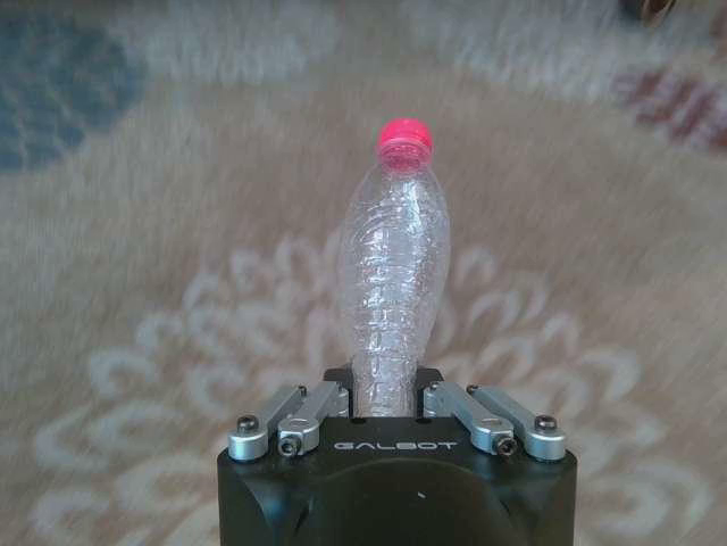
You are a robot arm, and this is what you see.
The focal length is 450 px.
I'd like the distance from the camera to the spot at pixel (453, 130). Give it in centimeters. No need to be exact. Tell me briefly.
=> The range from the camera to the spot at pixel (453, 130) is 55 cm.
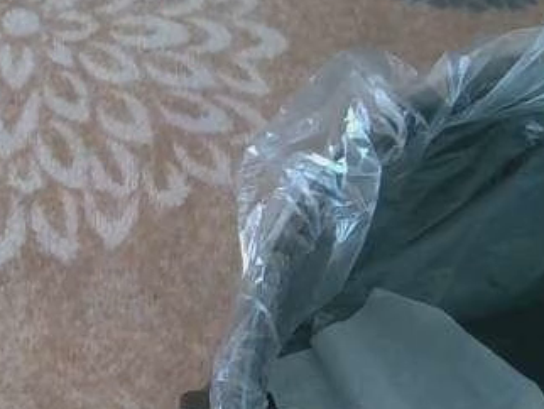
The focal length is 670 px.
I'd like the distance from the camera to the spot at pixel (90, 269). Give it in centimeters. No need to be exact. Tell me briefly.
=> The range from the camera to the spot at pixel (90, 269) is 46 cm.
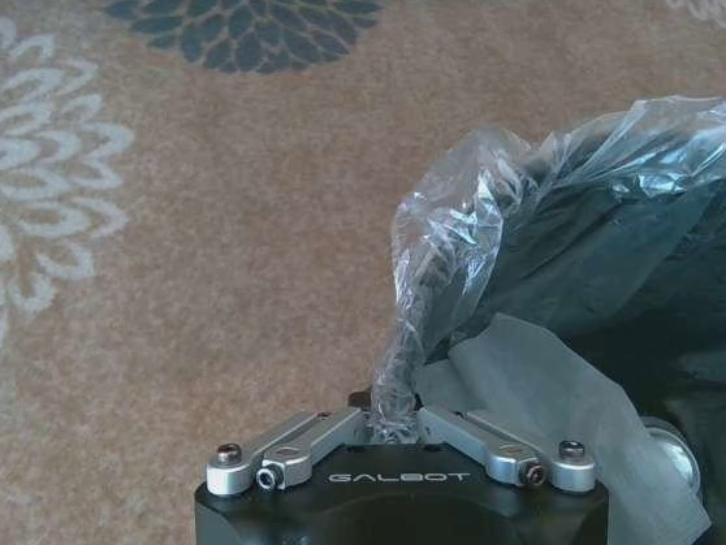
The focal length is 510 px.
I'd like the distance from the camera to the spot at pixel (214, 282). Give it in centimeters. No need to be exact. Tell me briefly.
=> The range from the camera to the spot at pixel (214, 282) is 48 cm.
